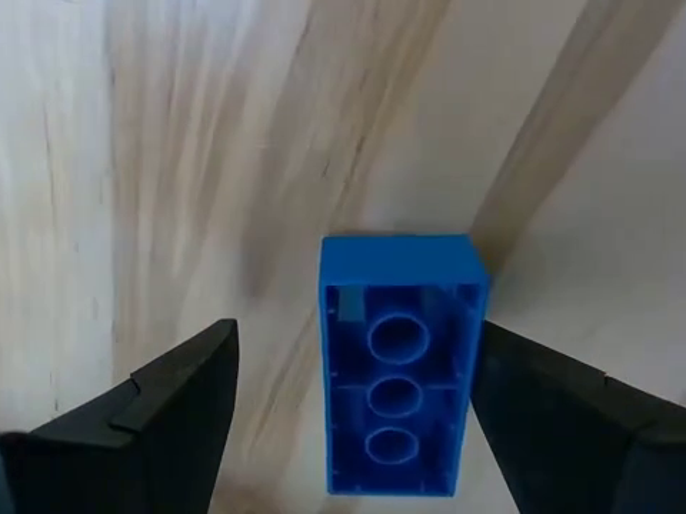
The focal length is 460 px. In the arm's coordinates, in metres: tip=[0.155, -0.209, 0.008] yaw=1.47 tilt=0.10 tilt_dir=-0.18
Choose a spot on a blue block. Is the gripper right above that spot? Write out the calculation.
Blue block: at (405, 283)
Going straight down, the gripper lands at: (349, 342)
Offset right in the image ≈ 0.010 m
Offset up in the image ≈ 0.019 m
Image right, in the arm's axes = (cos(yaw), sin(yaw)) = (cos(1.47), sin(1.47)) = (0.101, 0.995)
Image up, in the arm's axes = (-sin(yaw), cos(yaw)) = (-0.995, 0.101)
Move = offset right · image right + offset up · image up = 0.010 · (0.101, 0.995) + 0.019 · (-0.995, 0.101) = (-0.018, 0.012) m
Target = tip + move = (0.155, -0.209) + (-0.018, 0.012) = (0.137, -0.197) m
Length of the move = √((-0.018)² + 0.012²) = 0.022 m
Lined up (within 0.02 m)? 0.022 ≥ 0.02, so no
